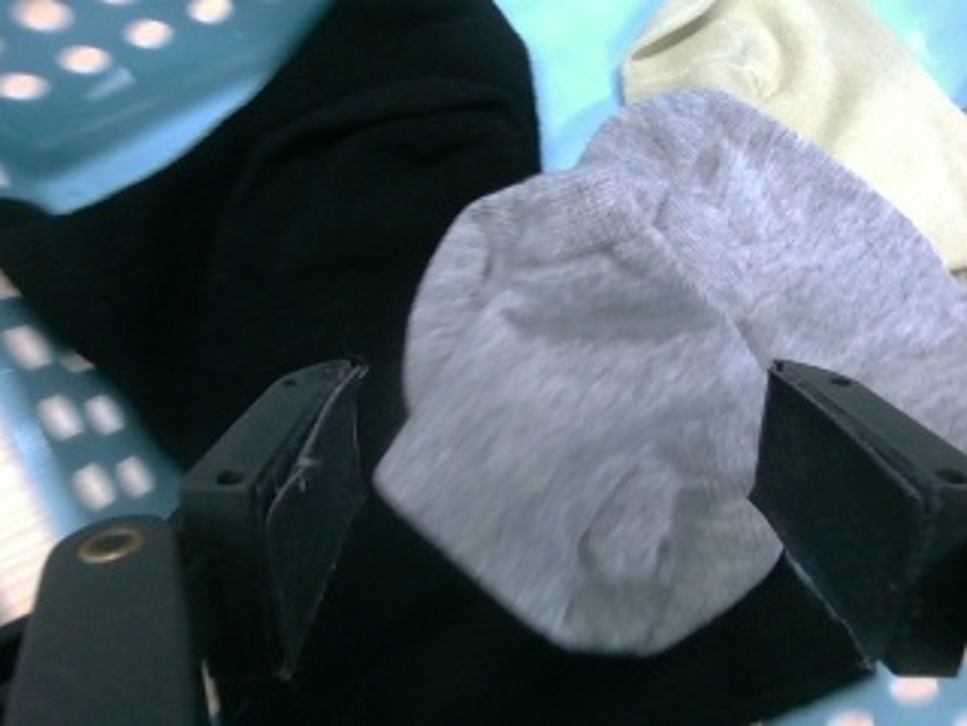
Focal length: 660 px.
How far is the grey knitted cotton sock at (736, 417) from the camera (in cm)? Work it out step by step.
Real size ≈ 13.7 cm
Endpoints: (548, 637), (906, 219)
Size in pixels = √((906 − 548)² + (637 − 219)²) = 550 px
Depth = focal length × real size / size in pixels = 660 × 13.7 / 550 = 16.4 cm
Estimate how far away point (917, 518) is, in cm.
6.8
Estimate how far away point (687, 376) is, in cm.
14.2
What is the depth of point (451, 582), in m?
0.16
